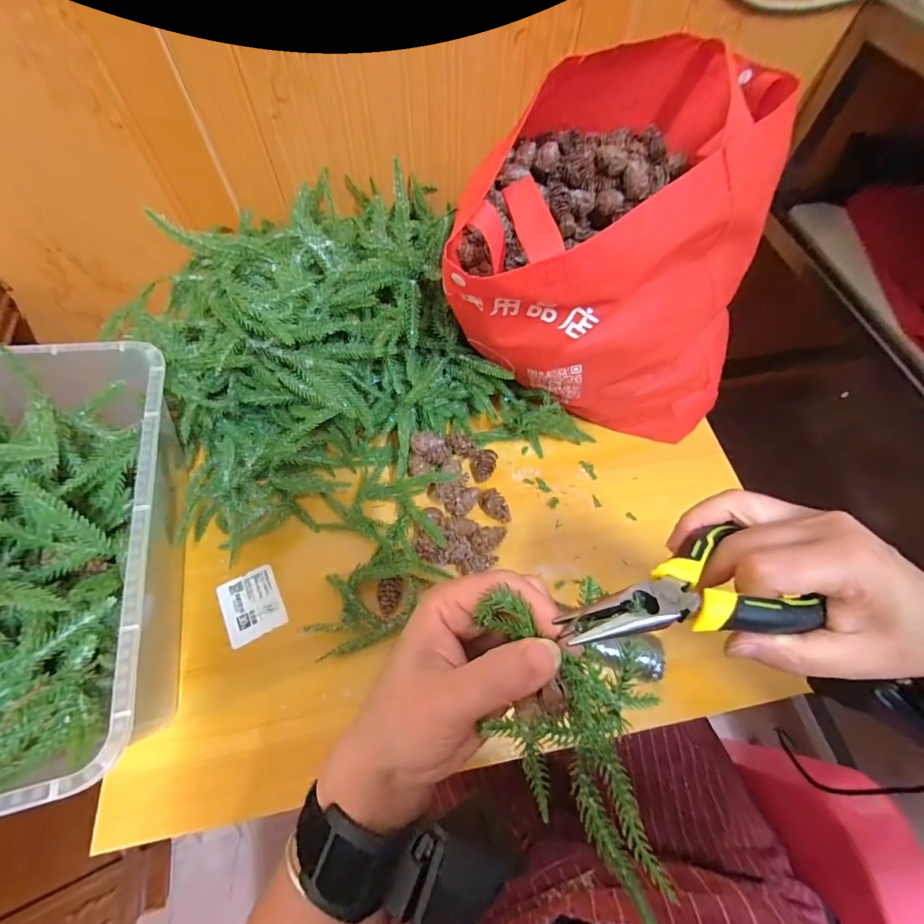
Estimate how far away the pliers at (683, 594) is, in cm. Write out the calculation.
Opposite edges: (555, 621), (825, 606)
Physical size across the view ≈ 12.0 cm
Size in the image = √((825 − 555)² + (621 − 606)²) = 270 px
Focal length ≈ 430 px
Distance from the camera = focal length × physical size ÷ size in the image = 430 × 12.0 ÷ 270 = 19.1 cm
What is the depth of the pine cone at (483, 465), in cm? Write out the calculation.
Opposite edges: (482, 448), (482, 482)
Physical size across the view ≈ 3.5 cm
Size in the image = 482 − 448 = 34 px
Distance from the camera = focal length × physical size ÷ size in the image = 430 × 3.5 ÷ 34 = 44.3 cm
